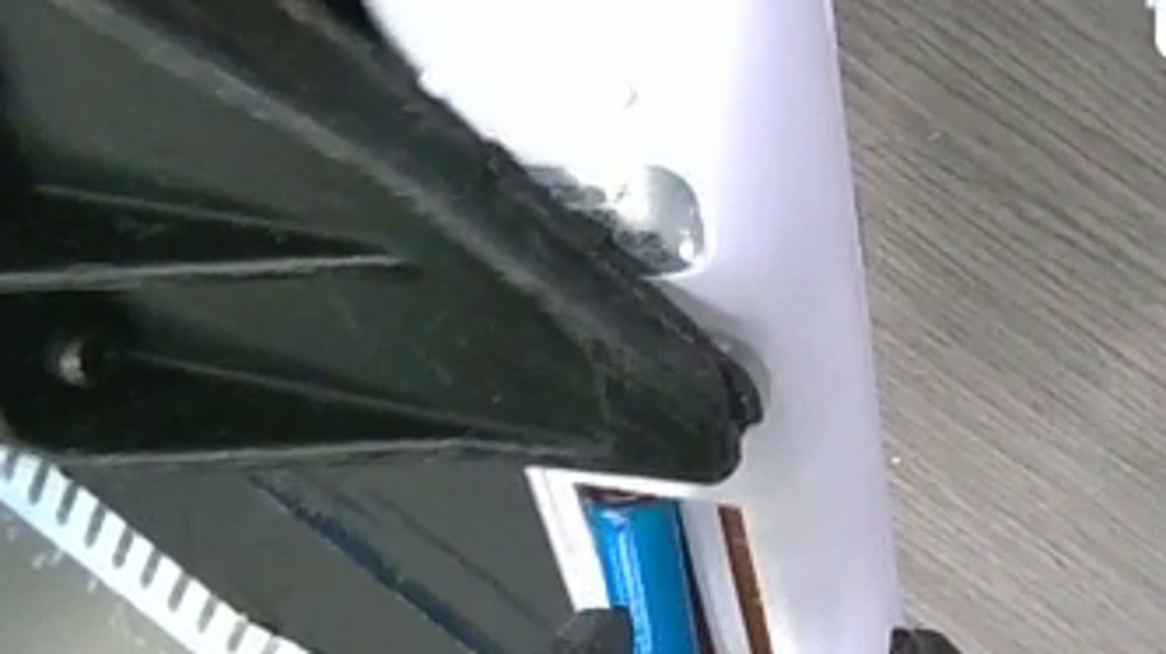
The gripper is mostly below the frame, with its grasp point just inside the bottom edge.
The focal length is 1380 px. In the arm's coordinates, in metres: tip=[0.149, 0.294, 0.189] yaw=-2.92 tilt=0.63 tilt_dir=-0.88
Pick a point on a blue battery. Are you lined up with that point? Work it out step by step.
Blue battery: at (639, 533)
Going straight down, the gripper lands at: (798, 593)
Offset right in the image ~ -0.017 m
Offset up in the image ~ 0.007 m
Image right, in the arm's axes = (cos(yaw), sin(yaw)) = (cos(-2.92), sin(-2.92)) = (-0.976, -0.220)
Image up, in the arm's axes = (-sin(yaw), cos(yaw)) = (0.220, -0.976)
Move = offset right * image right + offset up * image up = -0.017 * (-0.976, -0.220) + 0.007 * (0.220, -0.976) = (0.018, -0.003) m
New position = tip + move = (0.149, 0.294) + (0.018, -0.003) = (0.167, 0.291) m
Distance to move = sqrt(0.018**2 + (-0.003)**2) = 0.018 m
Lined up (within 0.02 m)? 0.018 < 0.02, so yes
